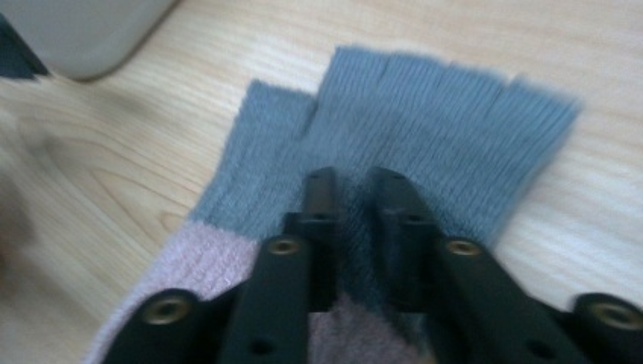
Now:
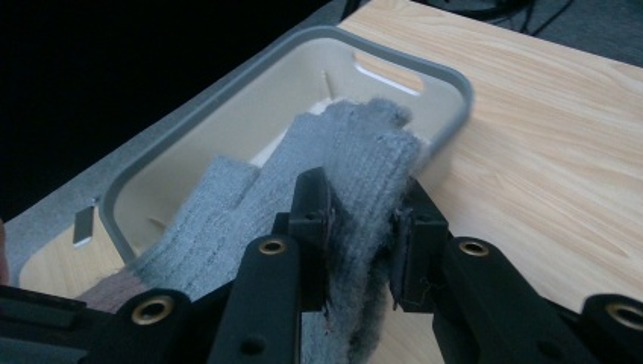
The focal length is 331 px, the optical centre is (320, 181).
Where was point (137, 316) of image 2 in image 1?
on the gripper
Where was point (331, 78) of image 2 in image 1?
out of view
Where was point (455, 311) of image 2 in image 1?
on the gripper
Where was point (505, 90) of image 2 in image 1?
out of view
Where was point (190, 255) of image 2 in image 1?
moved
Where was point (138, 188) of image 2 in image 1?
out of view
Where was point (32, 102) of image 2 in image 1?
out of view
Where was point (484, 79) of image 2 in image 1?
out of view
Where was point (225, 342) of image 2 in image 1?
on the gripper
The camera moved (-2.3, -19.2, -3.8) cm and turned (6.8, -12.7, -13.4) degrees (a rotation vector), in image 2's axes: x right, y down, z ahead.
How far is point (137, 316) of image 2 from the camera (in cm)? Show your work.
Same point in image 1: it moves with the camera, so can't triangulate
Estimated depth ~ 5.8 cm
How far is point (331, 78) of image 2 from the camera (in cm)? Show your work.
Same point in image 1: out of view, so can't triangulate
Estimated depth ~ 36.6 cm
